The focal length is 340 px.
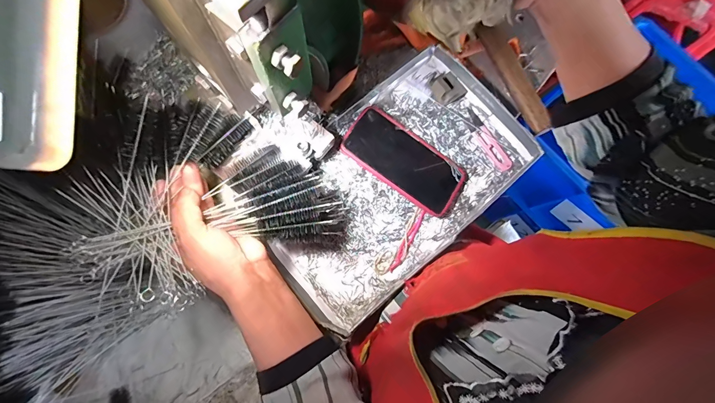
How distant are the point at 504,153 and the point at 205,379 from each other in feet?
1.572

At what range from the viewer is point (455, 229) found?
44.5 centimetres

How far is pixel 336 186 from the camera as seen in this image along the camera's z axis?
0.428 m

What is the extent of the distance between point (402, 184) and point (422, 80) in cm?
16.5

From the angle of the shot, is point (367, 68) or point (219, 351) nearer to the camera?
point (219, 351)

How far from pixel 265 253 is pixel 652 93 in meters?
0.374

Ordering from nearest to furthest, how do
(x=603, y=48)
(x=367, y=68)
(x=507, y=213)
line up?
(x=603, y=48) → (x=367, y=68) → (x=507, y=213)

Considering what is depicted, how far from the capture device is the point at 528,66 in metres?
0.504

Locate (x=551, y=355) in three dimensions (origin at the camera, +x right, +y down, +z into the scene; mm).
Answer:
(116, 92, 202)

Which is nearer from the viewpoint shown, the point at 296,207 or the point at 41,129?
the point at 41,129

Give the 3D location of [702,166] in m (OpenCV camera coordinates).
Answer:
(0.259, -0.026, 0.252)

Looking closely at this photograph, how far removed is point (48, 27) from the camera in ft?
0.353

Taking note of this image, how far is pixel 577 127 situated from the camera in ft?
1.111

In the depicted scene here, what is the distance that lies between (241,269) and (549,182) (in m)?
0.705

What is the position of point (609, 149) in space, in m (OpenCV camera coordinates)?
(0.245, -0.050, 0.327)

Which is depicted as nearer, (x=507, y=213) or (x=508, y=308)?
(x=508, y=308)

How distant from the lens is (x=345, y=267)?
42.8cm

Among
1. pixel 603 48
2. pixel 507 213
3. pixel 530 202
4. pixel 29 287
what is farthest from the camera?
pixel 507 213

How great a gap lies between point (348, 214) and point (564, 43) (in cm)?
28.3

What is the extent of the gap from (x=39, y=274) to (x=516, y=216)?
1046 mm

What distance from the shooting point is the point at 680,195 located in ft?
0.841

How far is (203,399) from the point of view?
0.389 metres

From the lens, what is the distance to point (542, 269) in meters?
0.266
